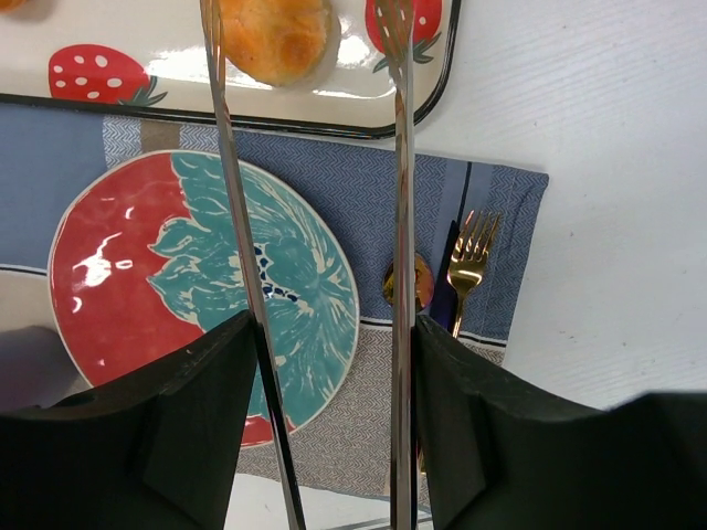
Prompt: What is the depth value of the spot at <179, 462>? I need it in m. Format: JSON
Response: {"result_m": 0.085}

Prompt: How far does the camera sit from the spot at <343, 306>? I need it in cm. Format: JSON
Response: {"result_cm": 28.5}

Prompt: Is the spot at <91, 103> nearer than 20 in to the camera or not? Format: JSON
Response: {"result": true}

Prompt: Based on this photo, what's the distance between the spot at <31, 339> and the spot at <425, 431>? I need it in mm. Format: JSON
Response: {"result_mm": 328}

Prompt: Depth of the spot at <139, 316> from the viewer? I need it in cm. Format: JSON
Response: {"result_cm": 31.4}

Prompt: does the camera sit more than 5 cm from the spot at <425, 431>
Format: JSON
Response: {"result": true}

